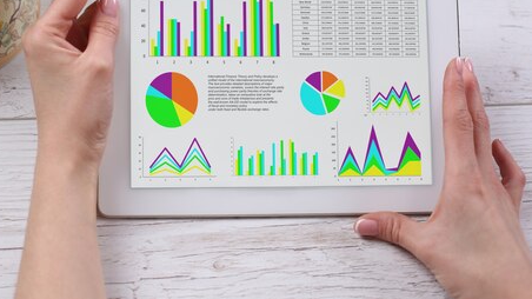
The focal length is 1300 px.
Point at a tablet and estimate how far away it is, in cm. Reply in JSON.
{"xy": [278, 72], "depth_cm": 86.7}
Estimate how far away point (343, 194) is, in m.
0.861
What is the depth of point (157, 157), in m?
0.855
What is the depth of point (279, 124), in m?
0.862
